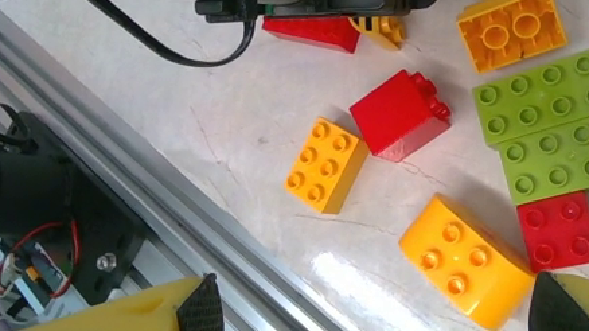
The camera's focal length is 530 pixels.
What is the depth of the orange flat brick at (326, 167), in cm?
29.7
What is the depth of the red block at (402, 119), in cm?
29.4
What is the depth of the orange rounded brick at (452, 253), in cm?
23.3
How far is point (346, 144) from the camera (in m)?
0.298
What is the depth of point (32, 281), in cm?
41.2
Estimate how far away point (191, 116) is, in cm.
38.4
